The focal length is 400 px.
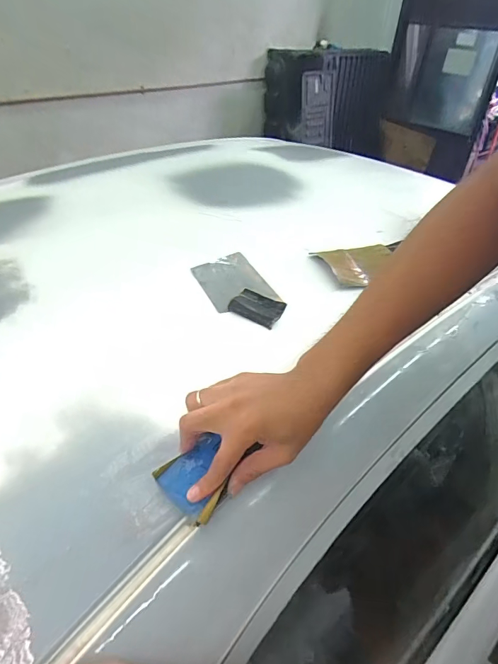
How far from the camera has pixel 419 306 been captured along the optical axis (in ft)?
1.187

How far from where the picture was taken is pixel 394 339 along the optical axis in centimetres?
37.1

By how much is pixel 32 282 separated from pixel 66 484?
1.112ft

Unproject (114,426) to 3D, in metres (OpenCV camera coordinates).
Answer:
(-0.145, 0.102, 0.432)

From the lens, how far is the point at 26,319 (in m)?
0.560

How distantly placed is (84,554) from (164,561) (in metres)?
0.073

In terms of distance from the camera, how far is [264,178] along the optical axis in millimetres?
996

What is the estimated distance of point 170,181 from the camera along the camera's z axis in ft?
2.944

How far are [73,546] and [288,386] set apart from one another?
24.6 cm

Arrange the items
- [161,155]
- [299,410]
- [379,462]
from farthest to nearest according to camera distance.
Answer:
[161,155]
[379,462]
[299,410]

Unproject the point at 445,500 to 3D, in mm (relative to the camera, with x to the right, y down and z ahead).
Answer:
(352, 302, 717)

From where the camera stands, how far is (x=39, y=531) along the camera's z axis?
37.1 centimetres

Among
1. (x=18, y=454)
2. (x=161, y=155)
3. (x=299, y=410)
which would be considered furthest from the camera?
(x=161, y=155)

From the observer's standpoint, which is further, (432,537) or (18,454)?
(432,537)

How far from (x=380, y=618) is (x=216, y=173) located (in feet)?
3.139

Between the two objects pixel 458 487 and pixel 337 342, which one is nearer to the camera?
pixel 337 342

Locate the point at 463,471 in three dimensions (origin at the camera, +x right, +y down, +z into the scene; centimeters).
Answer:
(38.0, 24.7, 70.8)

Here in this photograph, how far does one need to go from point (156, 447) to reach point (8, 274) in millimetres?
402

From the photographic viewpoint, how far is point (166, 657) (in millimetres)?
335

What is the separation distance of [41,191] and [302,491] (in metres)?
0.794

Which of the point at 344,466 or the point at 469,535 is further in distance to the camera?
the point at 469,535

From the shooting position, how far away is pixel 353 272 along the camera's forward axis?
64.4cm

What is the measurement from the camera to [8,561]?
35.8cm
